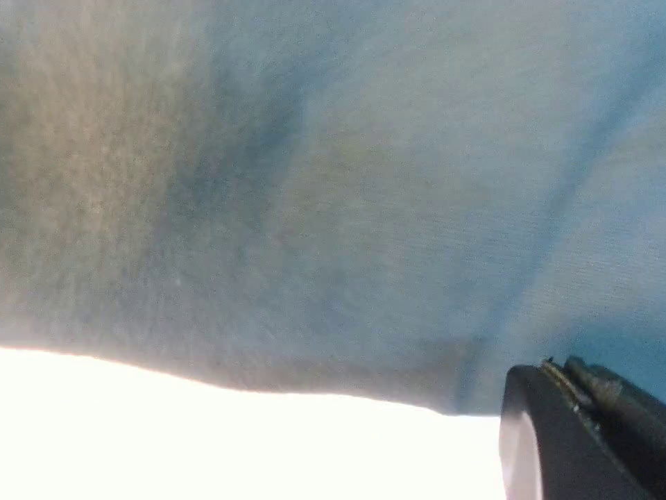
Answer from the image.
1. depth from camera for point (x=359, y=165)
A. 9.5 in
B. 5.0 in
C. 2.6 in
B. 5.0 in
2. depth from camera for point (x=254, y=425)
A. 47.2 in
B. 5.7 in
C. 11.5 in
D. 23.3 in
B. 5.7 in
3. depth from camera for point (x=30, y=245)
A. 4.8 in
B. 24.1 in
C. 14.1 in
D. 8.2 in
A. 4.8 in
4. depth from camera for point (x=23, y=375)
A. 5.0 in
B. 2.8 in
A. 5.0 in
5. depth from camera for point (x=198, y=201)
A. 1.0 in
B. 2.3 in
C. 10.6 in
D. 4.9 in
D. 4.9 in
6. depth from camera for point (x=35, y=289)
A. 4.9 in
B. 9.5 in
A. 4.9 in
